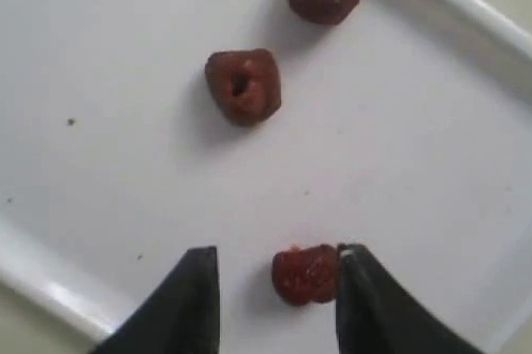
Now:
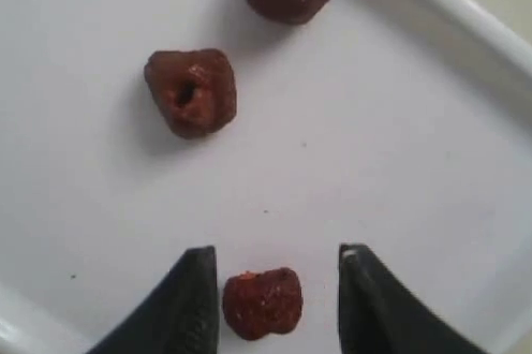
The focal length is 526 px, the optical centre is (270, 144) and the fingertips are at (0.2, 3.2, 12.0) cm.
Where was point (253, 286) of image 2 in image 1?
[299, 257]
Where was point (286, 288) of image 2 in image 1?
[327, 259]
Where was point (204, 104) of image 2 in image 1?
[256, 94]
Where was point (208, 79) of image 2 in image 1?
[259, 73]
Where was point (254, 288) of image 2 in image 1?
[300, 258]
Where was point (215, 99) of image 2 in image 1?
[264, 91]
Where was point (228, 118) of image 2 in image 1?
[275, 107]
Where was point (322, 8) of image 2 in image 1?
[353, 10]
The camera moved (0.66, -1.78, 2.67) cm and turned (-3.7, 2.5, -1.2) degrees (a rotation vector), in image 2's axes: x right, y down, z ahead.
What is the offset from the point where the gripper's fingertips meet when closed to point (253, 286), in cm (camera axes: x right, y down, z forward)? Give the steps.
Match in image 1: (299, 257)
Lens distortion: small
Without the rotation = (299, 257) rotated by (3.7, -2.5, 1.2) degrees = (274, 222)
Shift in y = 222 - 286 = -64 px
Pixels from centre = 222 - 144 = 78 px
Depth = (focal length * move down - pixels from centre * move ahead) / shift = (526 * (-1.78) - 78 * 2.67) / (-64) = (-936.28 - 208.26) / (-64) = -1144.54 / (-64) = 17.9 cm
Right of the camera = (x - centre x) * depth / focal length = (253 - 270) * 17.9 / 526 = -0.6 cm
Down from the camera = (y - centre y) * depth / focal length = (286 - 144) * 17.9 / 526 = 4.8 cm
From the fingertips = (right, down, depth) - fingertips = (-0.6, 4.8, 17.9) - (0.2, 3.2, 12.0) = (-0.8, 1.6, 5.9) cm
Would the fingertips close on that exact spot? no
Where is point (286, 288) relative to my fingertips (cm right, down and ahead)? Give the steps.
Match in image 1: (327, 259)
Lens distortion: small
Without the rotation = (327, 259) rotated by (3.7, -2.5, 1.2) degrees = (301, 224)
Shift in y = 224 - 288 = -64 px
Pixels from centre = 224 - 144 = 80 px
Depth = (focal length * move down - pixels from centre * move ahead) / shift = (526 * (-1.78) - 80 * 2.67) / (-64) = (-936.28 - 213.6) / (-64) = -1149.88 / (-64) = 18.0 cm
Right of the camera = (x - centre x) * depth / focal length = (286 - 270) * 18.0 / 526 = 0.5 cm
Down from the camera = (y - centre y) * depth / focal length = (288 - 144) * 18.0 / 526 = 4.9 cm
From the fingertips = (right, down, depth) - fingertips = (0.5, 4.9, 18.0) - (0.2, 3.2, 12.0) = (0.3, 1.7, 6.0) cm
Would the fingertips close on that exact spot? no
